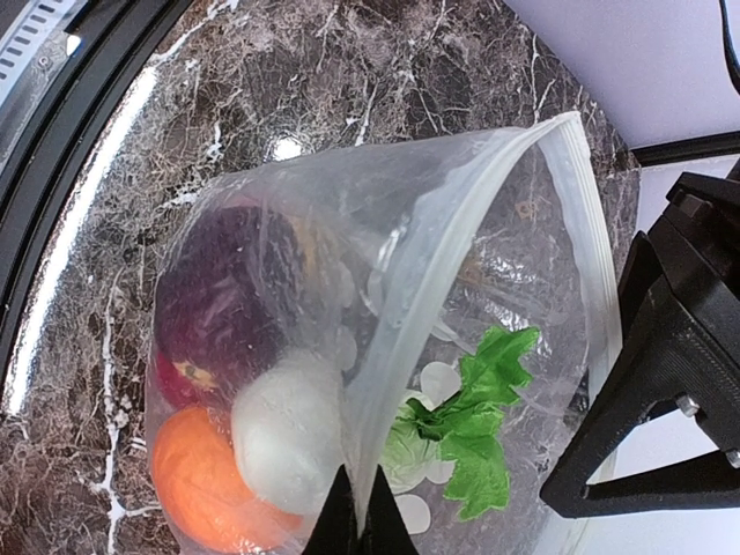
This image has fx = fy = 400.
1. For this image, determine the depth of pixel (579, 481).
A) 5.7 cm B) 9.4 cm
B) 9.4 cm
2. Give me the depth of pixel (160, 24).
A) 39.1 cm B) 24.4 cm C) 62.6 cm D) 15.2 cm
B) 24.4 cm
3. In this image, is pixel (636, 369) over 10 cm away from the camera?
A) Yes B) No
B) No
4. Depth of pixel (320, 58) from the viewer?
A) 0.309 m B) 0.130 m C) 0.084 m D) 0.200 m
A) 0.309 m
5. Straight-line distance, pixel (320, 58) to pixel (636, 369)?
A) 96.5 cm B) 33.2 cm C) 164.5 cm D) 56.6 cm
B) 33.2 cm
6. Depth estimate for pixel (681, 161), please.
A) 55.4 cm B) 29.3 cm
A) 55.4 cm
